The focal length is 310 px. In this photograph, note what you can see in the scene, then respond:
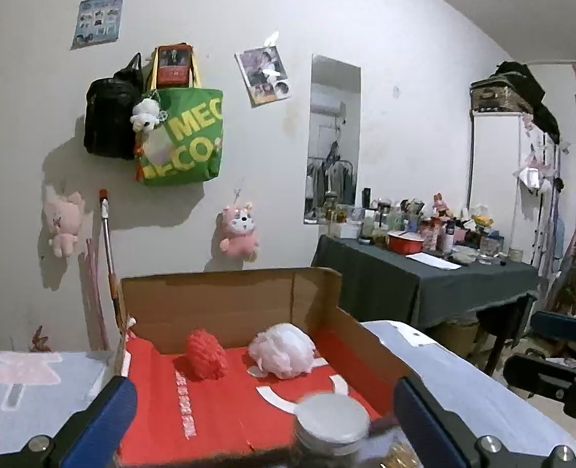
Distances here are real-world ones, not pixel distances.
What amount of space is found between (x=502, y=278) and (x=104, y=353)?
1.543 m

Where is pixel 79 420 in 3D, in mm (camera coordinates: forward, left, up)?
(62, 60, -51)

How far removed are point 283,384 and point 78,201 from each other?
1.121 m

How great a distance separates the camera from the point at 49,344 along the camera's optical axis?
108.1 cm

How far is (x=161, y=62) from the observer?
1.032 metres

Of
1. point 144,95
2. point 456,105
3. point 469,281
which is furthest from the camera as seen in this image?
point 456,105

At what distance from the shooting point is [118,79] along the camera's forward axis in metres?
0.882

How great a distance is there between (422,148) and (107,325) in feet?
6.471

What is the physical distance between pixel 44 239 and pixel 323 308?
120.8cm

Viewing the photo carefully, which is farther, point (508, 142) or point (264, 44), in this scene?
point (508, 142)

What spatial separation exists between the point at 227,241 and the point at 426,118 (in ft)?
4.700

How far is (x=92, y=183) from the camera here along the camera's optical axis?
3.592 feet

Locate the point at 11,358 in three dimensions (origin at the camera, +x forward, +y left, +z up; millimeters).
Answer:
(346, 480, -191)

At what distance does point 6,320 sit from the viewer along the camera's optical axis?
971 mm

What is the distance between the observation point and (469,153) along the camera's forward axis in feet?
6.377

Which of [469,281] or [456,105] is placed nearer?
[469,281]

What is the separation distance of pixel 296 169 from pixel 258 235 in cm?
35.9

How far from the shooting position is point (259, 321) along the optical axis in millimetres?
511

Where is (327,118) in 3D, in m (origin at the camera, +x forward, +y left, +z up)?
(1.469, -0.201, 0.581)

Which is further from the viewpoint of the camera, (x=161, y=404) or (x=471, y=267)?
(x=471, y=267)

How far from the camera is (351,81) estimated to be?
4.872ft

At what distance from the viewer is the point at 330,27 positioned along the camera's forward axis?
1.385 m

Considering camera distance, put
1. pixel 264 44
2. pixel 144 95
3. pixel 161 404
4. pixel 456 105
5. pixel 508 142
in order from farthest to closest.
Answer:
pixel 456 105 → pixel 508 142 → pixel 264 44 → pixel 144 95 → pixel 161 404
